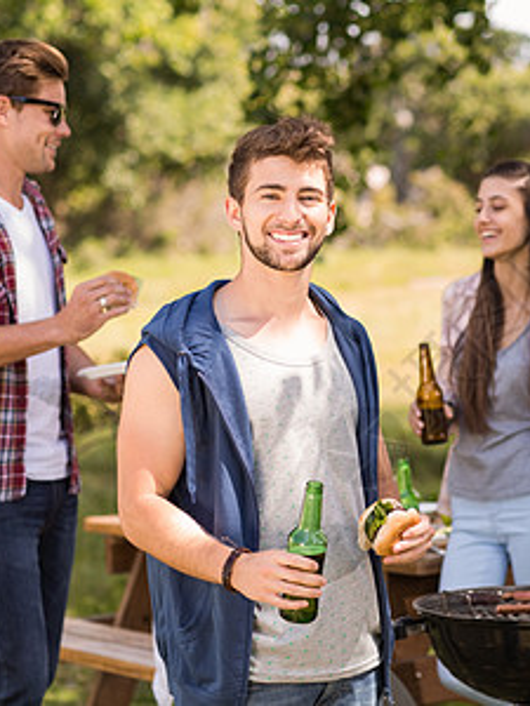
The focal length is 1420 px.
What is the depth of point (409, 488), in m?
3.69
